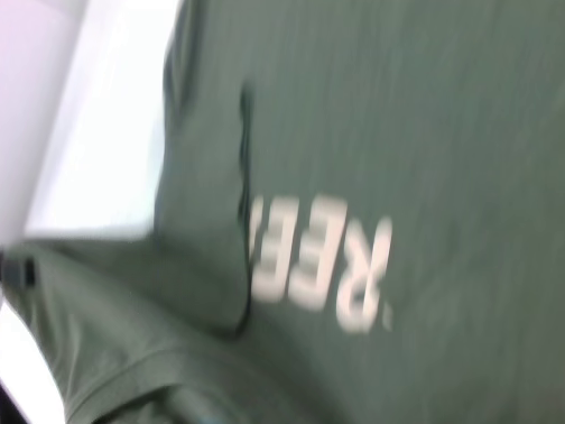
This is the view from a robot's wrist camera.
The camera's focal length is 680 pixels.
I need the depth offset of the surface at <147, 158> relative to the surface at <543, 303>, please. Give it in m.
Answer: 0.345 meters.
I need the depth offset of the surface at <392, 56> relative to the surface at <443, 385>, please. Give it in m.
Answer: 0.081 meters.
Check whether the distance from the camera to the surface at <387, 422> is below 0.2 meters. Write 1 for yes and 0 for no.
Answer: 0
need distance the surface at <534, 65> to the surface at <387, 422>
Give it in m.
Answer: 0.174 meters.
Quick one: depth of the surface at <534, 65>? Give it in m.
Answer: 0.302 meters.
